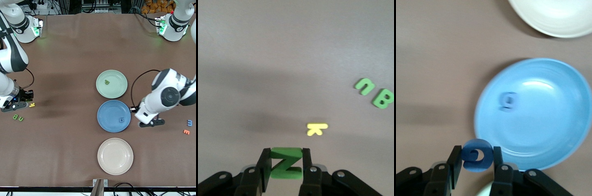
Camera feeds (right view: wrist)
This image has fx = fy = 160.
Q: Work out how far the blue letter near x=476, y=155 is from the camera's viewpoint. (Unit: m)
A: Depth: 0.147 m.
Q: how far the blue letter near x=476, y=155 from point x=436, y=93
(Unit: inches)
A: It comes to 5.5 in.
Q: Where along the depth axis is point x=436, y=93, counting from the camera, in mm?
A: The camera is 248 mm from point x=436, y=93.
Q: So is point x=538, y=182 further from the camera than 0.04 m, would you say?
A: Yep.
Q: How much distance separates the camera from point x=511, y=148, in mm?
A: That's 286 mm.
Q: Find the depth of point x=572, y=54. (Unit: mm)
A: Point x=572, y=54 sits about 266 mm away.
